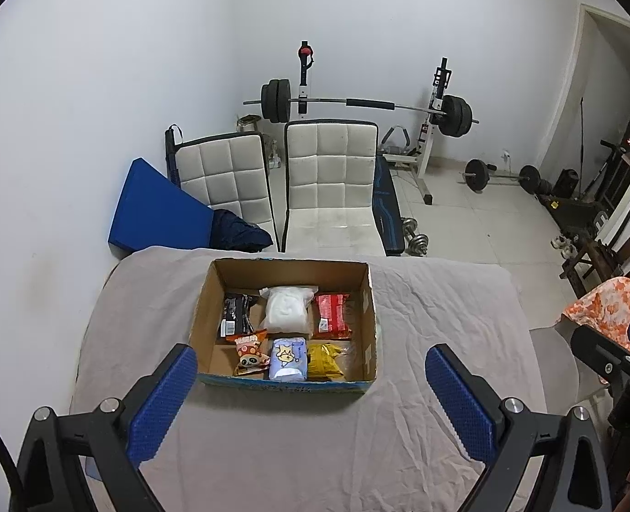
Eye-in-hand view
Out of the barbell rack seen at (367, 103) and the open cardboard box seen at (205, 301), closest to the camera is the open cardboard box.
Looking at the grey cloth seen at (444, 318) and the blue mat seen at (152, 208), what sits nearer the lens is the grey cloth.
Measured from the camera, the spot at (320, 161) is 47.0 inches away.
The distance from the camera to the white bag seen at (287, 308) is 22.7 inches.
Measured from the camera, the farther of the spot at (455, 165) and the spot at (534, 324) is the spot at (455, 165).
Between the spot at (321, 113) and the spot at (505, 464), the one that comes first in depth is the spot at (505, 464).
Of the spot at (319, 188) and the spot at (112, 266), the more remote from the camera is the spot at (319, 188).
